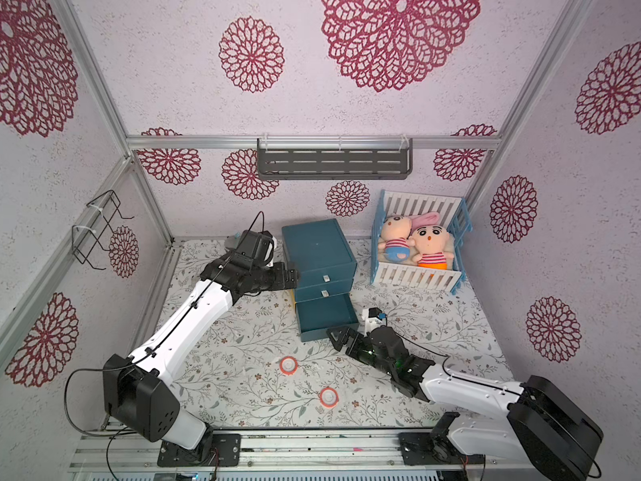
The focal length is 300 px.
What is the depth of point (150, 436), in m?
0.431
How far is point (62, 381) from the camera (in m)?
0.719
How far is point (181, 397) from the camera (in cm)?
83.9
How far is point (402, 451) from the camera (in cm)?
75.4
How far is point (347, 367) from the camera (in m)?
0.897
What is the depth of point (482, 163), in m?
1.030
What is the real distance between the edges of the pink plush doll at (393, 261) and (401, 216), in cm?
16.8
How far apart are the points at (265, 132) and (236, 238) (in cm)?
39.8
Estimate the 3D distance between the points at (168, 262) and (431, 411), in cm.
104.4
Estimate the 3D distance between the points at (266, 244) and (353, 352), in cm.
36.2
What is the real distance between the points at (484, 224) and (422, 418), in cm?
71.2
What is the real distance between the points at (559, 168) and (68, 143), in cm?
123.9
